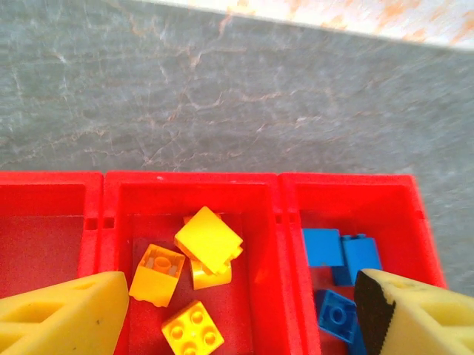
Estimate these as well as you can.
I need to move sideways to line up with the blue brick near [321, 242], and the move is 7 centimetres to the right.
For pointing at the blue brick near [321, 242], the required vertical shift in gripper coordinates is down.
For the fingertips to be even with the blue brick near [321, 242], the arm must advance 13 centimetres.
